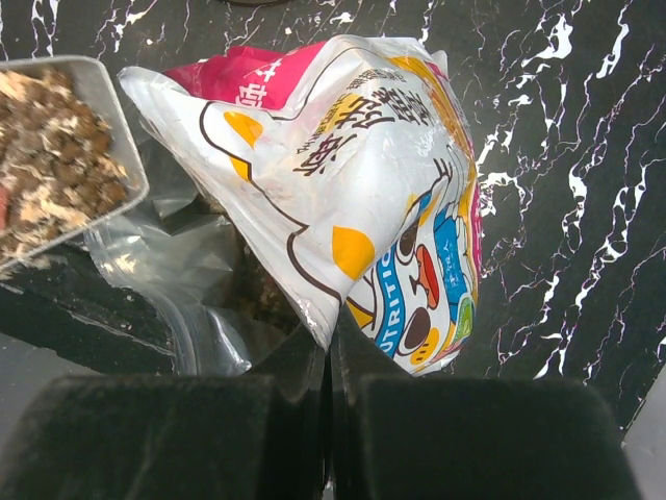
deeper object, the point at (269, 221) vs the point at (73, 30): the point at (73, 30)
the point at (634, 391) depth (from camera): 44.5 cm
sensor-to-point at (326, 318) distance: 11.4 cm
